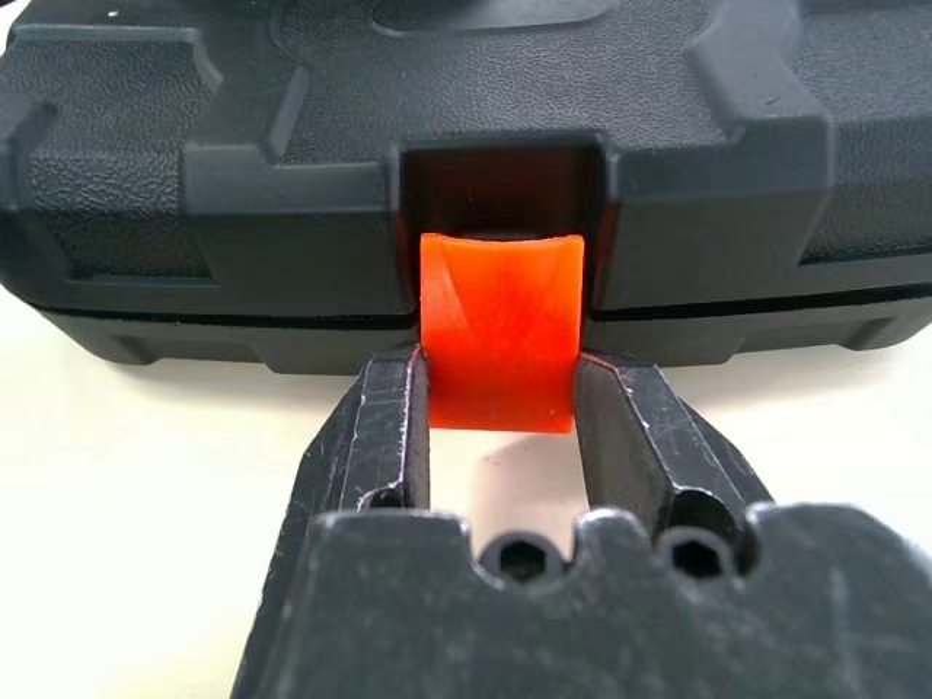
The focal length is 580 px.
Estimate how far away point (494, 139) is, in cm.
9.6
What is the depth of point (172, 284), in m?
0.111
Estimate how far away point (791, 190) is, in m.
0.094
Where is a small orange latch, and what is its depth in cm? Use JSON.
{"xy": [500, 302], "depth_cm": 9.7}
